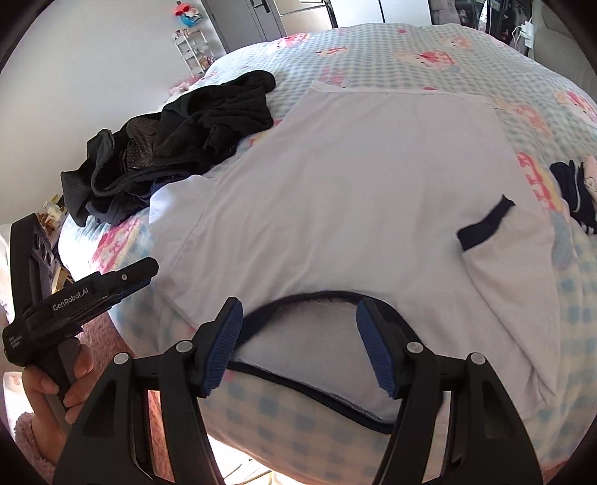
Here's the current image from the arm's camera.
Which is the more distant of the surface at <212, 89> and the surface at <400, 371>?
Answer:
The surface at <212, 89>.
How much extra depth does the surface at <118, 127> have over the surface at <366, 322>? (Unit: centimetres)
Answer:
About 138.5 centimetres.
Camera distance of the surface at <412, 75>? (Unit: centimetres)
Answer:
About 38.2 centimetres.
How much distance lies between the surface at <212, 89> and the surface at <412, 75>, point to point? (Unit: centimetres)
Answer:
About 45.5 centimetres.
